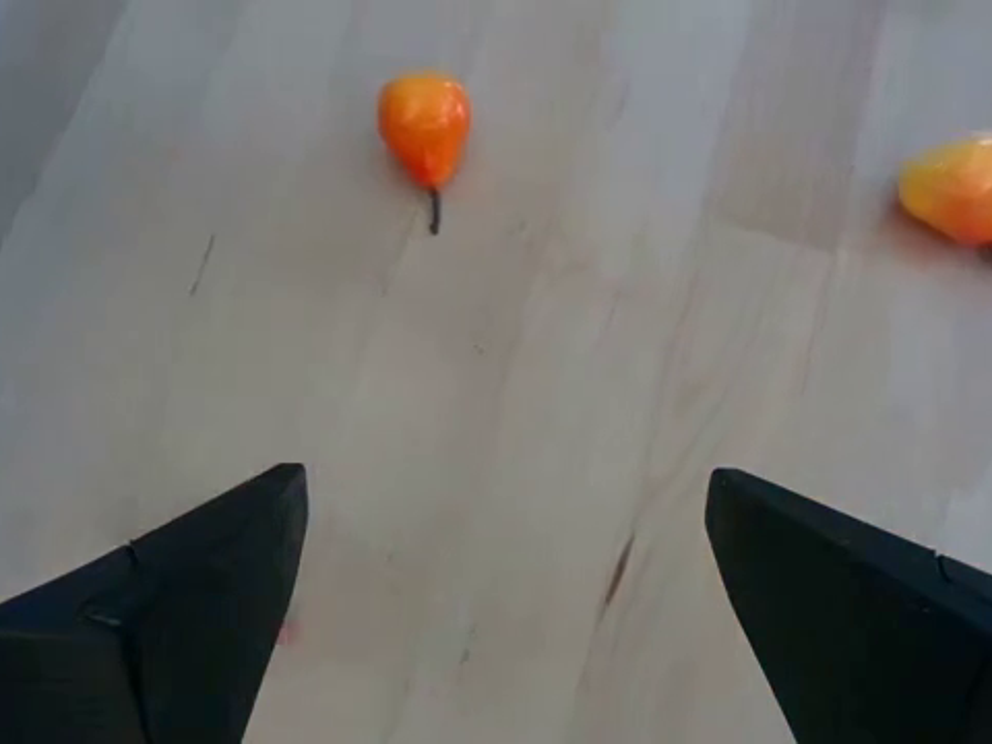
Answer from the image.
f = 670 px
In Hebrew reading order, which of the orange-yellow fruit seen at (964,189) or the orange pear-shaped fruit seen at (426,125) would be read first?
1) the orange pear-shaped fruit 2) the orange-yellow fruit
2
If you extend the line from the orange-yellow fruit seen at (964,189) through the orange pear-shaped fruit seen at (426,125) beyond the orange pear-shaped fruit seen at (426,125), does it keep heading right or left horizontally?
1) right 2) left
2
